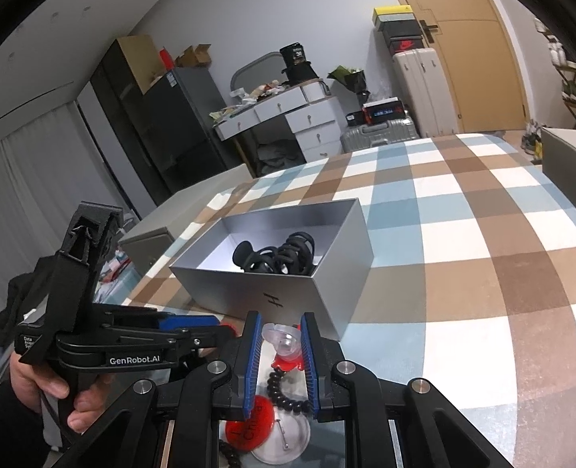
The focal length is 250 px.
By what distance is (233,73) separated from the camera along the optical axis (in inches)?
77.21

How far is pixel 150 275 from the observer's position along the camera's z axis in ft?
1.394

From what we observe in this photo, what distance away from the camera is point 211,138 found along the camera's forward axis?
1939mm

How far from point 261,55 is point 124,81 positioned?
4.853ft

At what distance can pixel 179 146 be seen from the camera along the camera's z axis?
2.071m

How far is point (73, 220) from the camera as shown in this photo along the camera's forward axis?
105 mm

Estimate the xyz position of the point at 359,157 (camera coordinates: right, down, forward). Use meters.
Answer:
(0.155, -0.168, 0.506)

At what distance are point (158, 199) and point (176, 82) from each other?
4.948 ft

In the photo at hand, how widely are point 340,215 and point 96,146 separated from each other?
357.8 centimetres

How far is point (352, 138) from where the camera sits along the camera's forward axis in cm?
137.1

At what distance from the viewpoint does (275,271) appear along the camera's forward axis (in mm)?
207

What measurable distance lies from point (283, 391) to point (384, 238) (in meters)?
0.177

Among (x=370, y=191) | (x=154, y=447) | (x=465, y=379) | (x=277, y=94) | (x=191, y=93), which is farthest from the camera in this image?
(x=191, y=93)

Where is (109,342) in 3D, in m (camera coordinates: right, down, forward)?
(-0.104, 0.061, 0.105)

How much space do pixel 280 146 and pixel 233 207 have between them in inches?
65.30

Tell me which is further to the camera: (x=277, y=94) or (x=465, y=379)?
(x=277, y=94)

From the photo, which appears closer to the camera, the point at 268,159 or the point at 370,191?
the point at 370,191

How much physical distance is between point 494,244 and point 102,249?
303 millimetres

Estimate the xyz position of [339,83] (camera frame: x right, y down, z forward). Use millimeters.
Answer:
(417, -1224, 1697)

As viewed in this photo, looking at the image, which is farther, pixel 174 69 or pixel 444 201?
pixel 174 69

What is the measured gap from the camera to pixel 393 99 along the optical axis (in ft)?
3.864

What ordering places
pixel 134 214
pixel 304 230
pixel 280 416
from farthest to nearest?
pixel 134 214, pixel 304 230, pixel 280 416

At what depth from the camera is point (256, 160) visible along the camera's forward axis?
7.184 feet
